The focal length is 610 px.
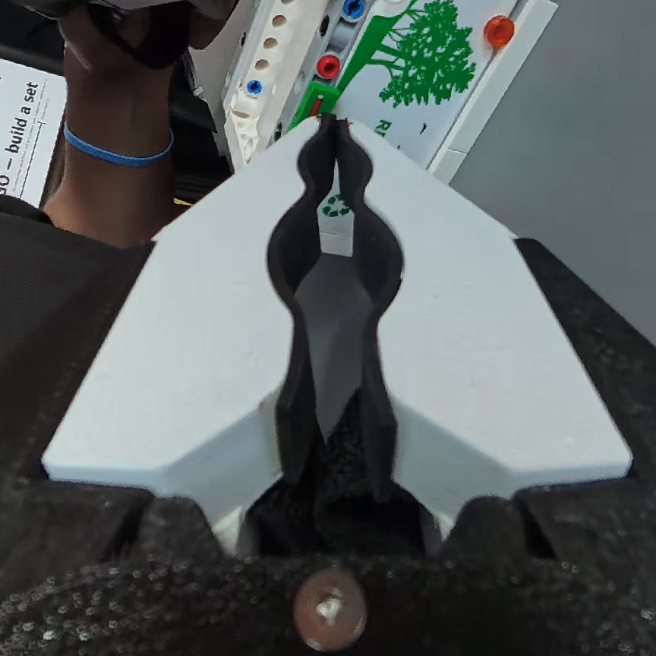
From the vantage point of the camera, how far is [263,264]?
3.58 inches

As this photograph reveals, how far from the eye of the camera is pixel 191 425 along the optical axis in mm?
73

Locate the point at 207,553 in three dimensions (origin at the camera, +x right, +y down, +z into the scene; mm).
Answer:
(-11, 20, 63)

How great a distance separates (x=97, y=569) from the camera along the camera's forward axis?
5.9 centimetres

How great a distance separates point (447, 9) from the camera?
138mm

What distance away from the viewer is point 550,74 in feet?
0.48

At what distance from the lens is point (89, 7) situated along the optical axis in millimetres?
238

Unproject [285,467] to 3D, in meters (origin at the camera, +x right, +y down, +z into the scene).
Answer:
(-0.005, 0.016, 0.083)

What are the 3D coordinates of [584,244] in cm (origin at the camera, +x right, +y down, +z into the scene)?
(5.9, -2.0, 13.8)

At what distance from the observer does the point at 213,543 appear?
6.4 centimetres

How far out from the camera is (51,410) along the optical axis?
0.07 meters

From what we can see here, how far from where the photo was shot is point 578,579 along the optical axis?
57 mm
